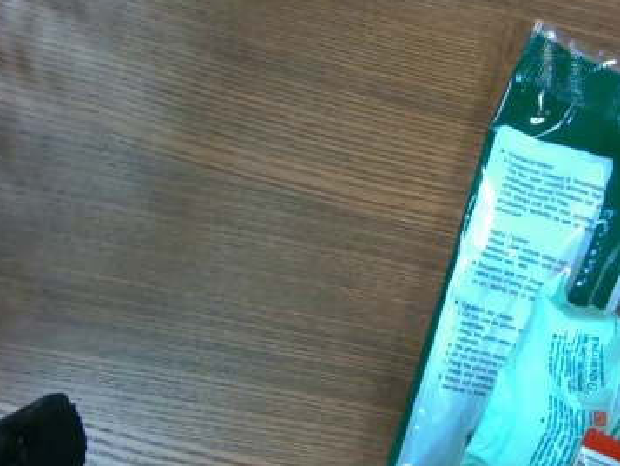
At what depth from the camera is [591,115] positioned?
230mm

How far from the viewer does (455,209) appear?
0.245 metres

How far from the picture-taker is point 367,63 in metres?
0.245

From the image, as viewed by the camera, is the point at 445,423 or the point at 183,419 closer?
the point at 445,423

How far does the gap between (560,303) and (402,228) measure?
7.3 cm

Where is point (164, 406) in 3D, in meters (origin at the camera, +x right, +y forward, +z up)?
(-0.063, 0.257, -0.076)

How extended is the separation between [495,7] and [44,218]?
21.7 centimetres

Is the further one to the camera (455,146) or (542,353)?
(455,146)

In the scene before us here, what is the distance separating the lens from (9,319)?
0.852 feet

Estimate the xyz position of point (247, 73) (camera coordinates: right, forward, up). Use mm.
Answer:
(-26, 248, 69)

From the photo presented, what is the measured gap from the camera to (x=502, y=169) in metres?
0.232

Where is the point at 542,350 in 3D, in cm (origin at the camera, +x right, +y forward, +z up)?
(8.8, 20.5, -4.5)

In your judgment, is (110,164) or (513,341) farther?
(110,164)

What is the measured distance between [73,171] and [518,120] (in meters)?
0.193

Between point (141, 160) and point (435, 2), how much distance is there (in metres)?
0.145

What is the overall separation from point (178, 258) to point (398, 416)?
12.0 cm

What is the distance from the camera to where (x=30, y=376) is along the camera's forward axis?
26.0cm

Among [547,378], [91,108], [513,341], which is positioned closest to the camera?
[547,378]

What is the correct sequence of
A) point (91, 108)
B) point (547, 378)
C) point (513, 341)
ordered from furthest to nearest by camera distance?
point (91, 108), point (513, 341), point (547, 378)

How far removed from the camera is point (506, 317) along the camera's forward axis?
230 mm

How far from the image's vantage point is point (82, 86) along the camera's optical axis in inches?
9.96

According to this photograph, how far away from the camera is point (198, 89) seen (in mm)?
250

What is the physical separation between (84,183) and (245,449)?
0.446ft
